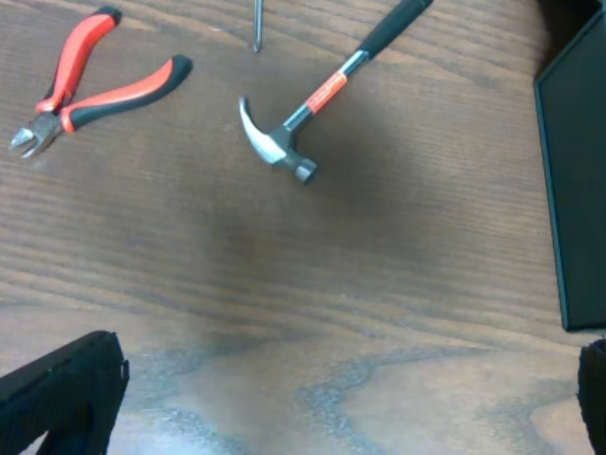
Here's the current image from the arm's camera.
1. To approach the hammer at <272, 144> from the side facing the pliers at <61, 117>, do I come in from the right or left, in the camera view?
Left.
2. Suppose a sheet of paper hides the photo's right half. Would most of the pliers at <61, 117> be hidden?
No.
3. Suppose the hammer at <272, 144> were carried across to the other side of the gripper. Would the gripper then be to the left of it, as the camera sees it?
Yes.
